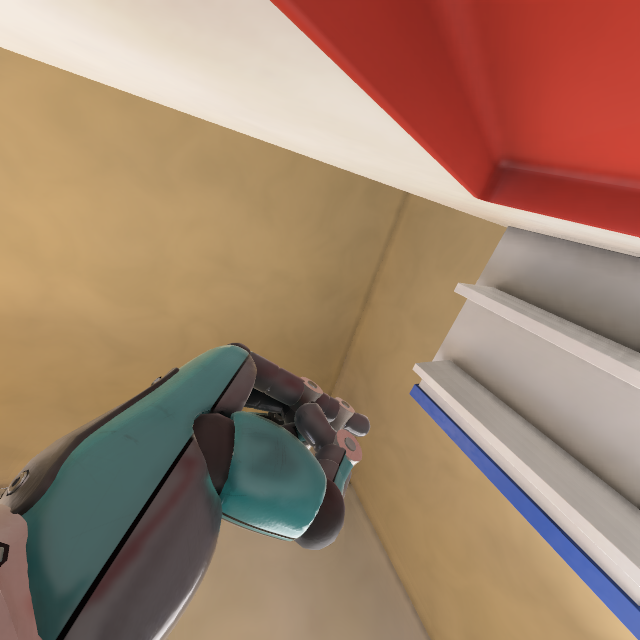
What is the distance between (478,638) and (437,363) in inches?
81.42

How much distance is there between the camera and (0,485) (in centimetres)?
197.2

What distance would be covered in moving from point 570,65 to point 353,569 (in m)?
2.95

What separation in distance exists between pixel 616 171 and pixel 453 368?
2.542 feet

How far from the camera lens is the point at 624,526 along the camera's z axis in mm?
457

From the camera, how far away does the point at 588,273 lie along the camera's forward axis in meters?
0.57

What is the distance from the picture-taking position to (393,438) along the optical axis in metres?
2.23

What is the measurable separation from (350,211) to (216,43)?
2048 mm

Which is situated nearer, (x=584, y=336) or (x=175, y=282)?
(x=584, y=336)

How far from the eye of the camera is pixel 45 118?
3.833 feet

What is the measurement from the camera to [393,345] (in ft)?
7.36

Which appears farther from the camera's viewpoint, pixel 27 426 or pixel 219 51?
pixel 27 426

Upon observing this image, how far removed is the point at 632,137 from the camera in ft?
0.28

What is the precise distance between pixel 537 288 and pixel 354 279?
1764 mm

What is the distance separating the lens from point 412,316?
206.7 cm

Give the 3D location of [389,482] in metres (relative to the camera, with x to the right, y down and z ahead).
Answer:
(0.607, 1.419, 2.262)

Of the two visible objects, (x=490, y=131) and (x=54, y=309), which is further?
(x=54, y=309)

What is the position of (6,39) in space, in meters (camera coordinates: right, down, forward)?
(-0.286, -0.256, 0.237)

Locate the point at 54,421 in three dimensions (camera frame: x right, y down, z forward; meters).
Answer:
(-1.940, 0.742, 1.892)

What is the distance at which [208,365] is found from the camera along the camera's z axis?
0.225 ft

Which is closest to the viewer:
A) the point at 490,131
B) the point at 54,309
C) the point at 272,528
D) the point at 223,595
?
the point at 272,528

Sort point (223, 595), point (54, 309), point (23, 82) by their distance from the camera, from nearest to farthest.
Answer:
1. point (23, 82)
2. point (54, 309)
3. point (223, 595)

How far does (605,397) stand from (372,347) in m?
1.95
